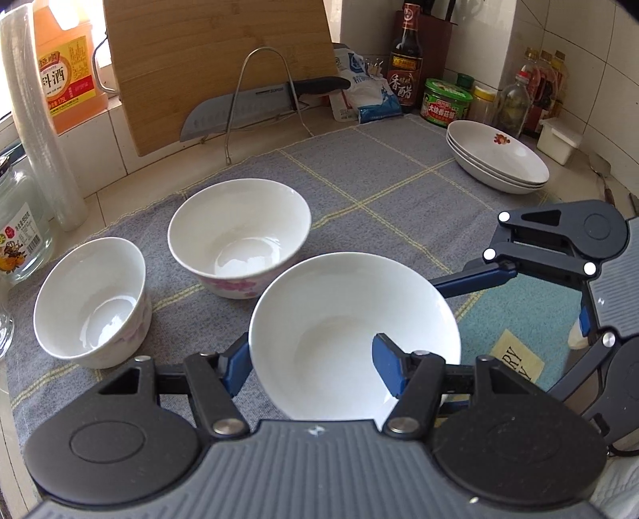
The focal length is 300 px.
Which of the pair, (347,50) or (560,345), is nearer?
(560,345)

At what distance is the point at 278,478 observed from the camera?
0.045 metres

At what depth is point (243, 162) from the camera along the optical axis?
370 millimetres

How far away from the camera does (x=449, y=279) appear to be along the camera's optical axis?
0.524 ft

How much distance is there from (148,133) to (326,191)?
0.225 metres

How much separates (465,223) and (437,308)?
205 millimetres

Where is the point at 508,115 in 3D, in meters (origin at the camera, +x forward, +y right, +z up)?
(0.461, 0.395, 0.313)

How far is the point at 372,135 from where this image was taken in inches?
17.52

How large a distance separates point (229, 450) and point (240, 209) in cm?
23.0

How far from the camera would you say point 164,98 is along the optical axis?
0.277 m

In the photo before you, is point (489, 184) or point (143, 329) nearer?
point (143, 329)

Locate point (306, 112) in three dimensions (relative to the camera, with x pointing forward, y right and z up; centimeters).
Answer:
(50.7, -1.8, 29.1)

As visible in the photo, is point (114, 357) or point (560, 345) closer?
point (114, 357)

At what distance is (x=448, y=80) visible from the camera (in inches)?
21.98

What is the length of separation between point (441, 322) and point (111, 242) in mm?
244

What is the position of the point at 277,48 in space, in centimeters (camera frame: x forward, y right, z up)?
(34.8, -5.7, 32.0)

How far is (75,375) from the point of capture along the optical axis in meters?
0.170

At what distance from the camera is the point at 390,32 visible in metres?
0.505

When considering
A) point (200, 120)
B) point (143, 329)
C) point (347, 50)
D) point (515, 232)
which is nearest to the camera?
point (515, 232)

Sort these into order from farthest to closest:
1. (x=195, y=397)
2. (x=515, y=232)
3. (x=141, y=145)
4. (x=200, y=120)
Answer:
(x=200, y=120) > (x=141, y=145) > (x=515, y=232) > (x=195, y=397)

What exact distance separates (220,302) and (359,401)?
135 millimetres

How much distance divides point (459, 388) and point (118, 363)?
0.213 meters

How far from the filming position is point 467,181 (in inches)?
14.75
